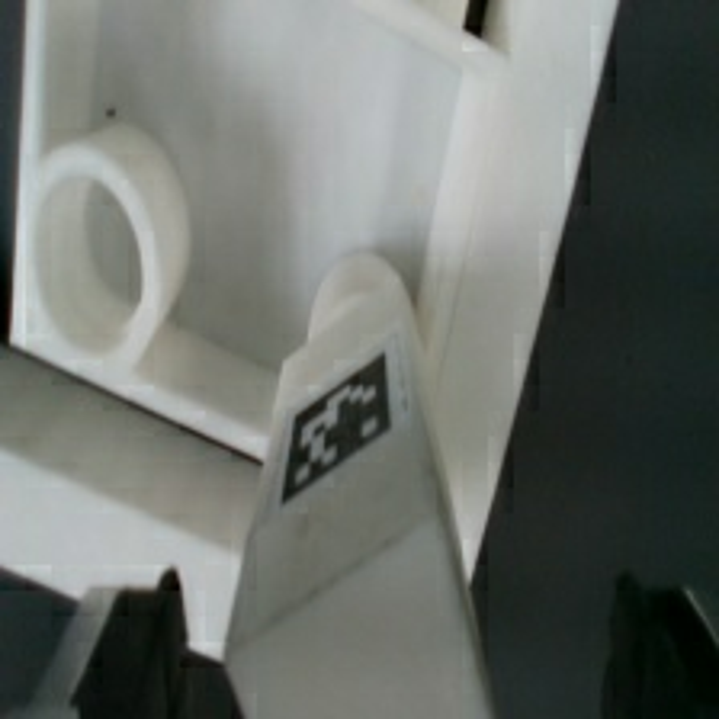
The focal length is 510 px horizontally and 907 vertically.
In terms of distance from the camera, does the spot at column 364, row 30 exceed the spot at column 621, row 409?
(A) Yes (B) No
B

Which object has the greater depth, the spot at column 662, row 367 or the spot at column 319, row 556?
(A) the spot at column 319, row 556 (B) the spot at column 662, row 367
B

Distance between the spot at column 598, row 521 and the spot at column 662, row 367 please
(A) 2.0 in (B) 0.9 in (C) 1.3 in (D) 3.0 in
C

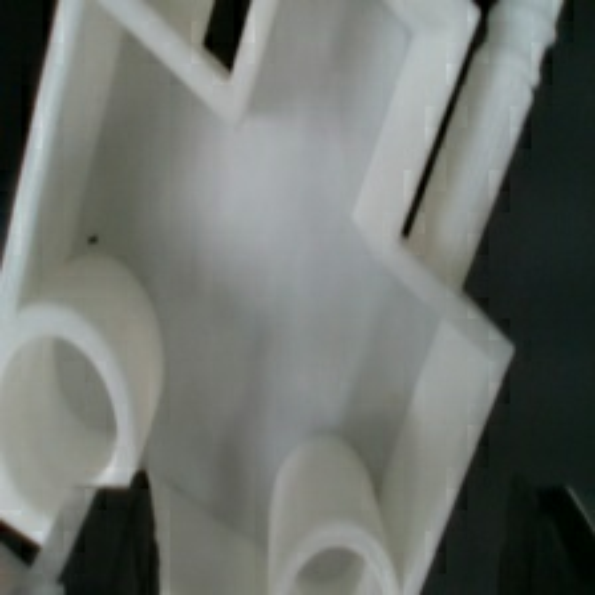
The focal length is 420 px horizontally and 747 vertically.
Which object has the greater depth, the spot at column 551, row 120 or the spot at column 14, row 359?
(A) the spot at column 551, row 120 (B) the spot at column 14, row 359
A

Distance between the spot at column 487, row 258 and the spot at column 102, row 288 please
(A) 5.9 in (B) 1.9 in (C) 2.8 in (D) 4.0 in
D

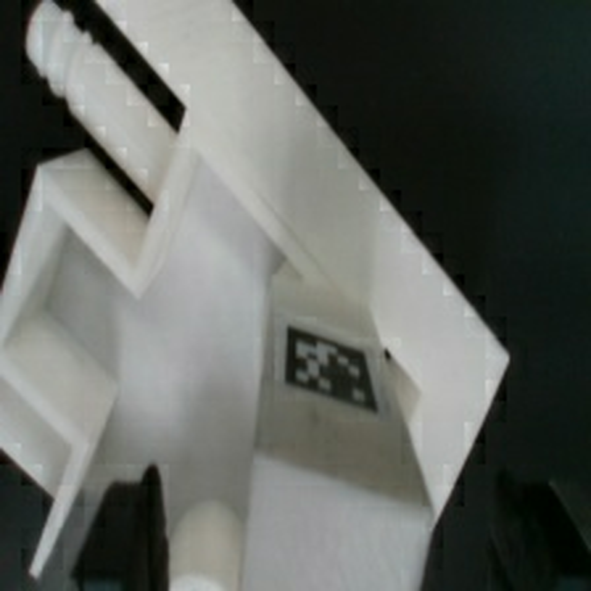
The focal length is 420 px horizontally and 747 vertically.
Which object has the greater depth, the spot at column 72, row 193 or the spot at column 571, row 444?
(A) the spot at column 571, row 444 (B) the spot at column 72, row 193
A

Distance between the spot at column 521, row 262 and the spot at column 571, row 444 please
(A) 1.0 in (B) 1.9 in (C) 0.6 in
B

